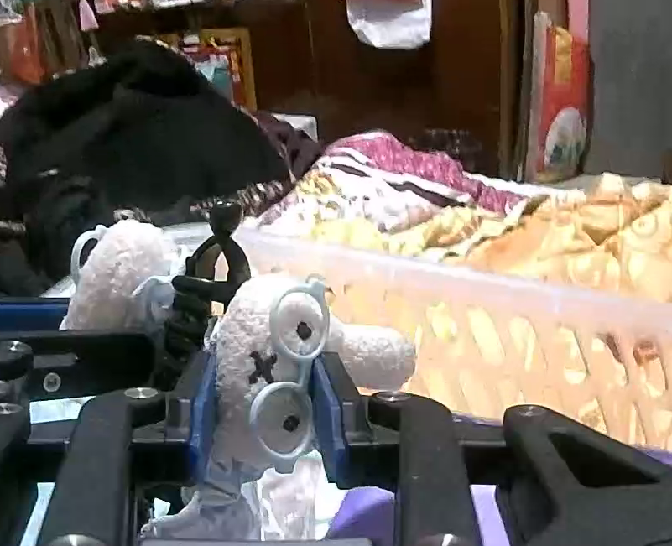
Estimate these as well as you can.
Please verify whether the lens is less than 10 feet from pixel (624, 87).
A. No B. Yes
B
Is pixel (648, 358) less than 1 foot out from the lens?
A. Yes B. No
A
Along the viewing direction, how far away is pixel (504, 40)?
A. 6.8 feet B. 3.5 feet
A
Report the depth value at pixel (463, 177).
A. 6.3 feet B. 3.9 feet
B
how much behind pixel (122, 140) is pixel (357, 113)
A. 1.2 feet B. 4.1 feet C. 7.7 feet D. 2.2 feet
B
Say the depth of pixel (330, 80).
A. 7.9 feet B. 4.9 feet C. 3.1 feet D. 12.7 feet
A
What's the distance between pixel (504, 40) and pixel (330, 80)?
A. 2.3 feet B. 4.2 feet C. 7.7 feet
A
